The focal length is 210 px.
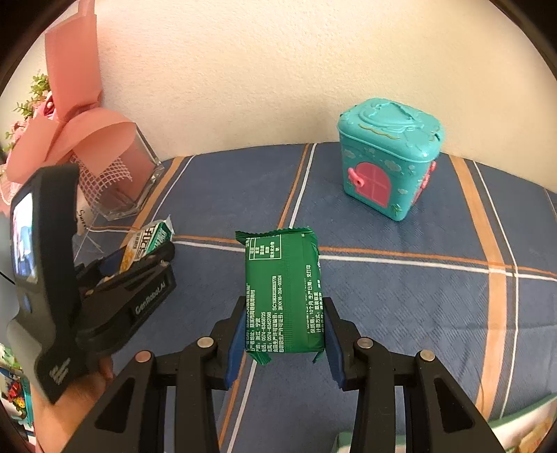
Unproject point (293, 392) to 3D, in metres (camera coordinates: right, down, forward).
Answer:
(0.008, 0.104, 0.126)

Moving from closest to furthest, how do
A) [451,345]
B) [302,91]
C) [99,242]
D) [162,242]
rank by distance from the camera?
1. [451,345]
2. [162,242]
3. [302,91]
4. [99,242]

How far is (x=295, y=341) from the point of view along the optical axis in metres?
0.100

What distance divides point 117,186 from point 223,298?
0.791 feet

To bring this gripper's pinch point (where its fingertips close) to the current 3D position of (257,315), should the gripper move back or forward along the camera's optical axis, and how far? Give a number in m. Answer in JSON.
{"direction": "back", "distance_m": 0.022}

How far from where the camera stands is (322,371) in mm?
130

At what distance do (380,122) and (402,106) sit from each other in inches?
1.63

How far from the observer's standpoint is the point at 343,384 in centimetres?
6.4

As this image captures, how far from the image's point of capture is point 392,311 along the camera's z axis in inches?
5.46

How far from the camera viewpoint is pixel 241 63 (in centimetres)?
18.4

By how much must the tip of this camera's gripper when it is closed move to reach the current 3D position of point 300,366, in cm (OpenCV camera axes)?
(1.2, 5.0, 0.6)

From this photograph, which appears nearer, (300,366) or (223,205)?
(300,366)

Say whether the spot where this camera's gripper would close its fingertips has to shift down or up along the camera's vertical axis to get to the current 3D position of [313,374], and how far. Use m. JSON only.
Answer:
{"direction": "down", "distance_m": 0.054}

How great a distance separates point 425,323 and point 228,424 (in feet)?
0.557

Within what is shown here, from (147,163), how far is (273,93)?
23.4 cm

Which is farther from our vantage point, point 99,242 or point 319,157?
point 99,242

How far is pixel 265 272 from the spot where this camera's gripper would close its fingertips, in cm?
2.7

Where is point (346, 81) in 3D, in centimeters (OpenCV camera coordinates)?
(7.3, -18.6, 18.2)

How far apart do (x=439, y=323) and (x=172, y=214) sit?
0.305 meters

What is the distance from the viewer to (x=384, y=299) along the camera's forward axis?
0.475ft

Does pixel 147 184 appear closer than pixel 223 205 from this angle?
No

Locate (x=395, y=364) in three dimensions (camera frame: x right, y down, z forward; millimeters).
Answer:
(45, 47, 67)

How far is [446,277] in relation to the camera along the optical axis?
138mm

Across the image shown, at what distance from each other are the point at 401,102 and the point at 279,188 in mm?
184

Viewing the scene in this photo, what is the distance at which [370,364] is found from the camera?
2.51 inches

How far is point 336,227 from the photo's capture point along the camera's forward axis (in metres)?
0.187

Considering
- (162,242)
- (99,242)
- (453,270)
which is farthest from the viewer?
(99,242)
